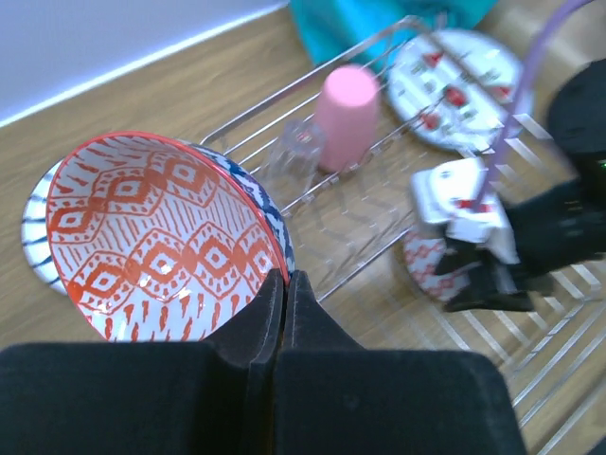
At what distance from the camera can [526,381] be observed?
42.2cm

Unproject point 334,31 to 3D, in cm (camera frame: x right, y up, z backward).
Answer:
(3.7, 25.4, -46.8)

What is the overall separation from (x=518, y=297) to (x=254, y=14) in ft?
1.746

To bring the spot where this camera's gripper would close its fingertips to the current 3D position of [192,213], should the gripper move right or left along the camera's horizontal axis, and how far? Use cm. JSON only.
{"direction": "left", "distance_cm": 4.8}

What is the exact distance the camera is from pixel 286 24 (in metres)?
0.559

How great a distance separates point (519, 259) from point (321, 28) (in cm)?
40.1

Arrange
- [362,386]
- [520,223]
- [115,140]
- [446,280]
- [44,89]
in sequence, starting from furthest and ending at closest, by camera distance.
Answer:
1. [44,89]
2. [446,280]
3. [520,223]
4. [115,140]
5. [362,386]

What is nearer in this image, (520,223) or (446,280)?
(520,223)

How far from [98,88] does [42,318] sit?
0.308 m

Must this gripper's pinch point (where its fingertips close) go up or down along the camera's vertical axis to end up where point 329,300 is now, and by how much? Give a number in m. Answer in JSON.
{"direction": "down", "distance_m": 0.061}

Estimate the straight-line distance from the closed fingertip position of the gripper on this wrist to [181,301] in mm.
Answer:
73

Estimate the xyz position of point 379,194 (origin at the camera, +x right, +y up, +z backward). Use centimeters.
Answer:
(9.6, 4.8, -48.2)

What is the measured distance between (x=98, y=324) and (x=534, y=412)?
450mm

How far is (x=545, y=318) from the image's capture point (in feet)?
1.460

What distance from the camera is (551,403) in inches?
16.38

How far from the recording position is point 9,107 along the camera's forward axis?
0.473 metres

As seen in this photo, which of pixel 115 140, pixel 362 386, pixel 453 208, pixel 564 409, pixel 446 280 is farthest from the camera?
pixel 564 409

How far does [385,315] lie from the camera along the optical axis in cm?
43.5

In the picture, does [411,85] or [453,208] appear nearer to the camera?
[453,208]

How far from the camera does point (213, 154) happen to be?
0.451 ft

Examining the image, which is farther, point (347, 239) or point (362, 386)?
point (347, 239)

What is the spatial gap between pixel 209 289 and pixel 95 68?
46.1 cm

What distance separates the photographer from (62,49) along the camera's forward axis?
450mm

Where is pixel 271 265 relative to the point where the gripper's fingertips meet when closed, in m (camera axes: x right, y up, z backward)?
(-0.008, 0.004, -0.011)

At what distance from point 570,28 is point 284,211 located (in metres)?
0.555

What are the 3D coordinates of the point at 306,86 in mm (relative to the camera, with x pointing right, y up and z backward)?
(1, 207, -527)

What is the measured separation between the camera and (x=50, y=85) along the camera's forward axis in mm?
480
